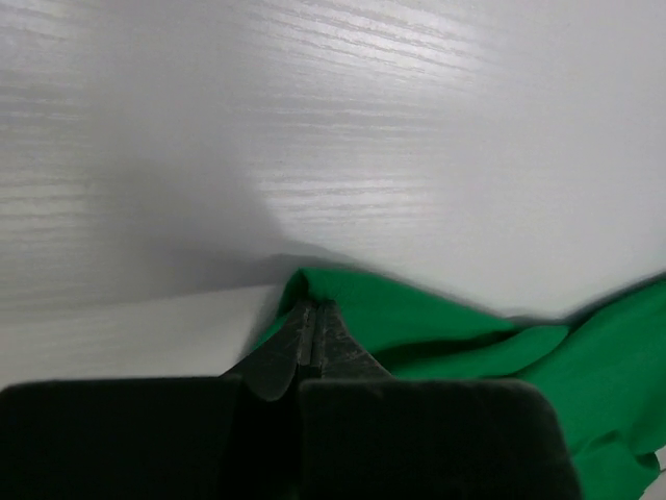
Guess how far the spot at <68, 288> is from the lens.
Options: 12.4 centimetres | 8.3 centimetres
12.4 centimetres
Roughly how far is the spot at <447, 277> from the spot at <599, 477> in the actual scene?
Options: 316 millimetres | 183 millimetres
316 millimetres
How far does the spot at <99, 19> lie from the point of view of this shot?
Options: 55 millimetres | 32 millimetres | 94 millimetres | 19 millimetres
94 millimetres
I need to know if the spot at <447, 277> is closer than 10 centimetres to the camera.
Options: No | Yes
No
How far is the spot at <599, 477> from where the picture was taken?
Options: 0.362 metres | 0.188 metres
0.362 metres
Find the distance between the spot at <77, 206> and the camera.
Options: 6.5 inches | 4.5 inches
4.5 inches
